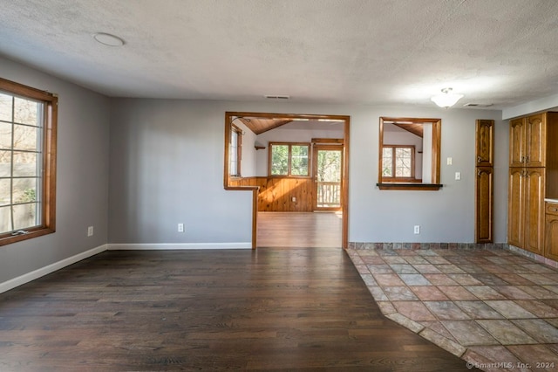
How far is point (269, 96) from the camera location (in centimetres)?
358

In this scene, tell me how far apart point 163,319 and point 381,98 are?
3.53 m

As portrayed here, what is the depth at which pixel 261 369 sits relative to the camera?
1.54 meters

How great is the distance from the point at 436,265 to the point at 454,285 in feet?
1.99

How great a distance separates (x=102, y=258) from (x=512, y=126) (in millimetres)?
6176

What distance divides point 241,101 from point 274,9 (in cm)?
228

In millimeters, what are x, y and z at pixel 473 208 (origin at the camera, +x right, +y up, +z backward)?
(2998, -342, -4043)

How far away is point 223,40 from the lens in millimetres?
2078

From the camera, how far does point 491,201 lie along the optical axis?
403 centimetres

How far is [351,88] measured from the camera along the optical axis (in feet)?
10.4

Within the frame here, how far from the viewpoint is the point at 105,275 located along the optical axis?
2881mm

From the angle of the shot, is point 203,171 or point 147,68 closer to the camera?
point 147,68

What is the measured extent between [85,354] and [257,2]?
2425 mm

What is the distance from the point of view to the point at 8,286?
2.48 meters

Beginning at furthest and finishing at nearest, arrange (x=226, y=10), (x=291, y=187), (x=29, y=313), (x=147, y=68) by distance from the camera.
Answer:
(x=291, y=187) > (x=147, y=68) > (x=29, y=313) > (x=226, y=10)

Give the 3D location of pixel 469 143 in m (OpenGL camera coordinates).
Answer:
(2.92, 0.65, -4.03)

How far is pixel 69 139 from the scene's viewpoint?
3.15 meters

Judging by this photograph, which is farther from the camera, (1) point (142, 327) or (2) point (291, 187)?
(2) point (291, 187)

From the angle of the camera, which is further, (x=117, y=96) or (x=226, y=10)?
(x=117, y=96)

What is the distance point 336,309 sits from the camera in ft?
7.23

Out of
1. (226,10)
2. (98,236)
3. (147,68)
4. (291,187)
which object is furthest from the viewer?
(291,187)

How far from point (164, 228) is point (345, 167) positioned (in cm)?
286

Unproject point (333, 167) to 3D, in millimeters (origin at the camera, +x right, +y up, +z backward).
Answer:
(1670, 575, -8055)
